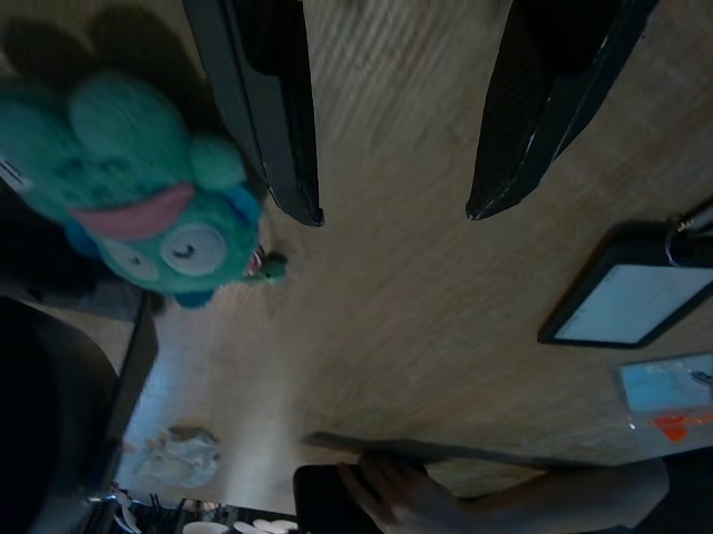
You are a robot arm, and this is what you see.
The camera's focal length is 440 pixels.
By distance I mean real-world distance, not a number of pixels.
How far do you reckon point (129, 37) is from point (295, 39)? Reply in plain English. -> Approximately 0.101 metres.
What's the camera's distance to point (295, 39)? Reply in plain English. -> It's roughly 0.075 metres from the lens.
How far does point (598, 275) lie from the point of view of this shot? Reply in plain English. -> I'd estimate 0.221 metres.
